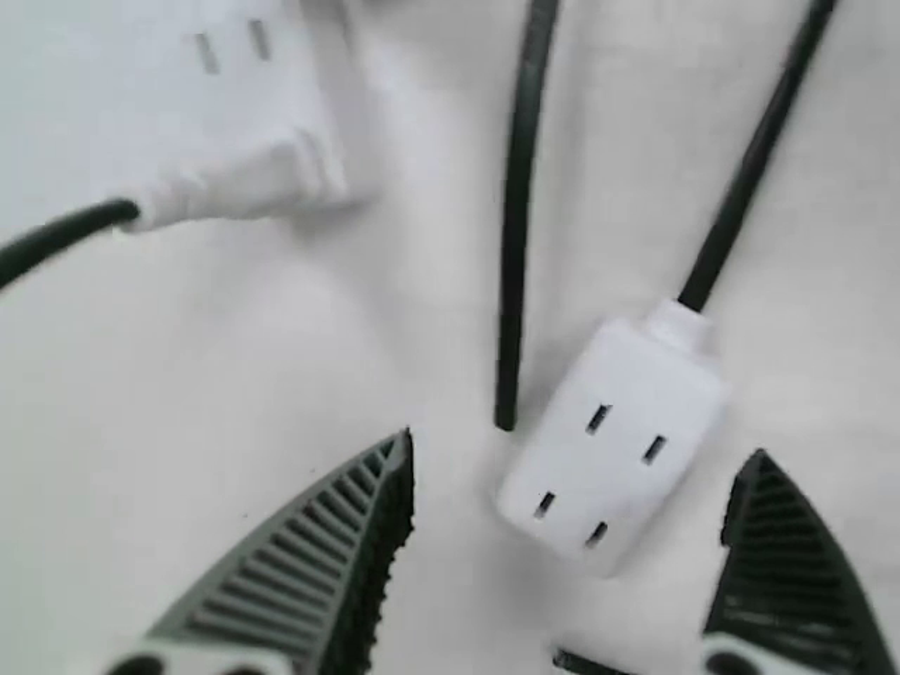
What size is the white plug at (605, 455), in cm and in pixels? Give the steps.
Actual size ≈ 5.8 cm
Opposite edges: (550, 546), (693, 312)
Size in the image = √((693 − 550)² + (546 − 312)²) = 274 px
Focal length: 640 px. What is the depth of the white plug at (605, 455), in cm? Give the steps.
Distance from the camera = focal length × actual size ÷ size in the image = 640 × 5.8 ÷ 274 = 13.5 cm
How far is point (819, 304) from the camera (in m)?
0.118
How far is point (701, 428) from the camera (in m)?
0.124
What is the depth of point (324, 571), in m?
0.092
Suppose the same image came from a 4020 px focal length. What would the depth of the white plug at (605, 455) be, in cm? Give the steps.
Distance from the camera = focal length × actual size ÷ size in the image = 4020 × 5.8 ÷ 274 = 85.1 cm
